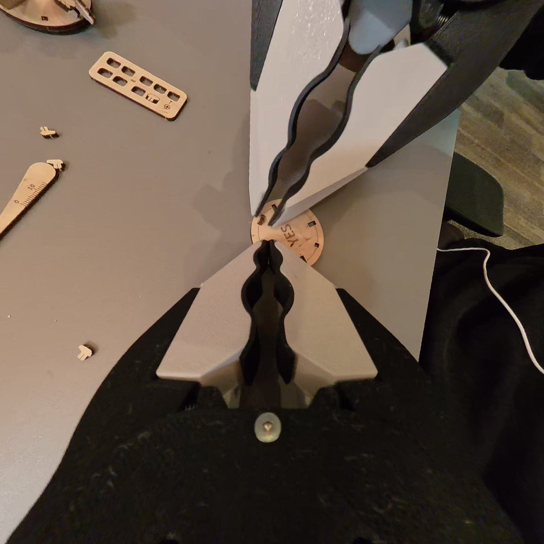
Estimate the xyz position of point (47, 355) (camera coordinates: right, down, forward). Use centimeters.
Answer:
(-10.7, 4.0, 10.9)

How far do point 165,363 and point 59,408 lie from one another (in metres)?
0.086

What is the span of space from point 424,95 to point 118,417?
14.6cm

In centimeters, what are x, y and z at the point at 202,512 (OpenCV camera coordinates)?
(-1.2, 4.1, 3.9)

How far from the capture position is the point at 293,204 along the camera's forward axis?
128 millimetres

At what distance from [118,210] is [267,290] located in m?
0.099

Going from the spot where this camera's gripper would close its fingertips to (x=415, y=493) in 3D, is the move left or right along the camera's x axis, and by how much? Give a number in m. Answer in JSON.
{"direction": "right", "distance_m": 0.026}

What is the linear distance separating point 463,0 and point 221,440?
0.467ft

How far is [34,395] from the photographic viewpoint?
0.105 meters

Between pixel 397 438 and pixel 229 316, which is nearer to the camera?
pixel 397 438

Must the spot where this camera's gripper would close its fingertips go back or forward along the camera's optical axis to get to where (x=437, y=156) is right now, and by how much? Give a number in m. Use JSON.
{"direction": "forward", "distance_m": 0.071}

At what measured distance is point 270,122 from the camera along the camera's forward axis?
0.345 ft

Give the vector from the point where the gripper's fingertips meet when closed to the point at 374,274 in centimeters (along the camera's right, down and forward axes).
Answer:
(7.8, 1.6, 2.1)

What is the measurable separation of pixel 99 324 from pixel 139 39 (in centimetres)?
19.2

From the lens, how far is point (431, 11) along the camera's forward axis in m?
0.076

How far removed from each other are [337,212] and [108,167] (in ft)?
0.505

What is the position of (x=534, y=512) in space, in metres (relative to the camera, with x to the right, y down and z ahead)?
(0.146, 0.134, 0.127)

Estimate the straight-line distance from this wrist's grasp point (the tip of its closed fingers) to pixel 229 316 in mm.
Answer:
77

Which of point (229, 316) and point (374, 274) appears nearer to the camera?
point (229, 316)

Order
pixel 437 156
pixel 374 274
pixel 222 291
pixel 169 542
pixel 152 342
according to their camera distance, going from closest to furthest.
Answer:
pixel 169 542
pixel 152 342
pixel 222 291
pixel 374 274
pixel 437 156

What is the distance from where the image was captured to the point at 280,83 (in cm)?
9.6

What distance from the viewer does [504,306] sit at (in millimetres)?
179

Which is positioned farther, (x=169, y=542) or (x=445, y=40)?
(x=445, y=40)

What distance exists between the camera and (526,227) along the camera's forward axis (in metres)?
1.440

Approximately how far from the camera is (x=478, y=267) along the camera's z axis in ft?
0.734

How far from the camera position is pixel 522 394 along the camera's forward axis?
0.488ft

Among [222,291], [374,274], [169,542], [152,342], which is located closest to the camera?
[169,542]
